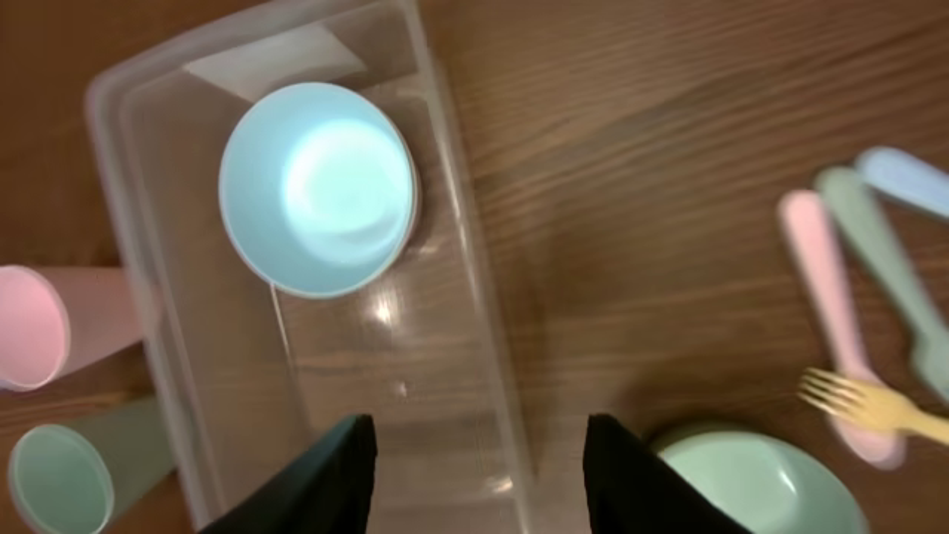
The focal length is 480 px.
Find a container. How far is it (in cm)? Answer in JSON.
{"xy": [275, 362], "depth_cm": 34.3}
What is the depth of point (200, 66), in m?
0.24
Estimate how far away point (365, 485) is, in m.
0.09
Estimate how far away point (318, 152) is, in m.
0.30
